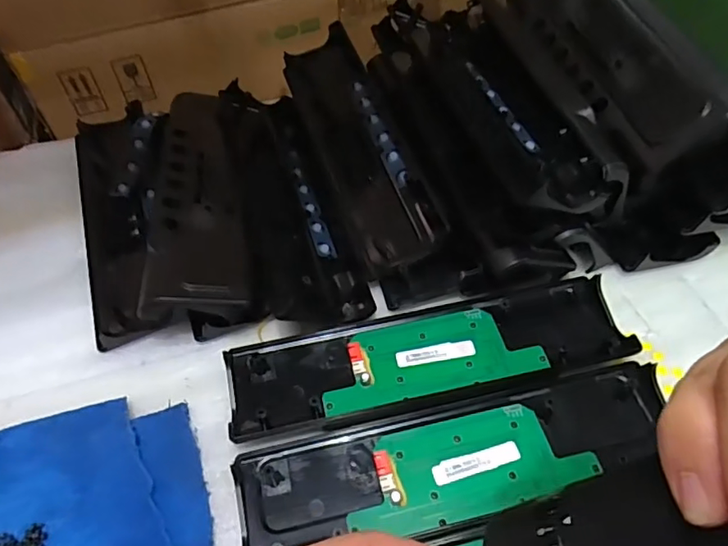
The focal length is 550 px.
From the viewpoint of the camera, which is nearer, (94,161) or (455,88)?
(455,88)

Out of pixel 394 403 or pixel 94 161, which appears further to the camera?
pixel 94 161

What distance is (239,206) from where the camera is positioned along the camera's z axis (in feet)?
1.314

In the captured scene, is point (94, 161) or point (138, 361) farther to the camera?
point (94, 161)

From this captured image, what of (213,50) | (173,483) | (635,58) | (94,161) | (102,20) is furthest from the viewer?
(213,50)

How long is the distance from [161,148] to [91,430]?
22.0 centimetres

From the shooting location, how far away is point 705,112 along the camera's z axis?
338 millimetres

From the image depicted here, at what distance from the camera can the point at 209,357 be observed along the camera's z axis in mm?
361

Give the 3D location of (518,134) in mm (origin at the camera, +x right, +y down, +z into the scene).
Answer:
(110, -99, 391)

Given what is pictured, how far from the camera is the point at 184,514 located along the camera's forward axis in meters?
0.293

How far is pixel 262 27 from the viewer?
952 millimetres

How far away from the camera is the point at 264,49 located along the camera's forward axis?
978 mm

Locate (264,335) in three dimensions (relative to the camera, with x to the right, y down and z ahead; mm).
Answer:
(-66, 42, 365)

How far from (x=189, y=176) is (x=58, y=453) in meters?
0.202

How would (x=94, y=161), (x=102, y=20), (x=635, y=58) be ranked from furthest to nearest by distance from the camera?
1. (x=102, y=20)
2. (x=94, y=161)
3. (x=635, y=58)

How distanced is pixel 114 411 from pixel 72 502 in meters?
0.052

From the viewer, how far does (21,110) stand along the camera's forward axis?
3.660 feet

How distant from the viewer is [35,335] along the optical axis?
0.368 m

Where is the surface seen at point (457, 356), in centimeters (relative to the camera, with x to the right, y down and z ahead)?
(5.9, 5.2, 34.1)

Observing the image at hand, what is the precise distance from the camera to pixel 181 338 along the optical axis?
0.369 metres

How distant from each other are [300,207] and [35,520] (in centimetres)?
25.6

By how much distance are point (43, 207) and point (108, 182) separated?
0.055 m

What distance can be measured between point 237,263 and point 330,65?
0.212 m
